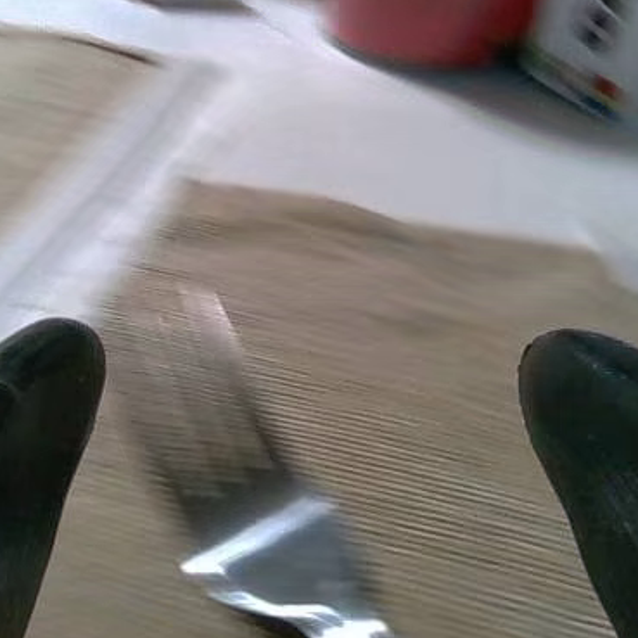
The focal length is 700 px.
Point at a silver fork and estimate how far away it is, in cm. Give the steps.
Position in the image: (274, 554)
Opposite edges: (181, 568), (317, 492)
Size in the image = √((317 − 181)² + (568 − 492)²) = 156 px
Physical size ≈ 2.8 cm
Depth = focal length × physical size / size in the image = 700 × 2.8 / 156 = 12.6 cm
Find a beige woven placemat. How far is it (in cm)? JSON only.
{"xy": [384, 329], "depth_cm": 16.4}
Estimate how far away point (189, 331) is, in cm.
16.4
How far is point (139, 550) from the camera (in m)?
0.12
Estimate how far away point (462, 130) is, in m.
0.24
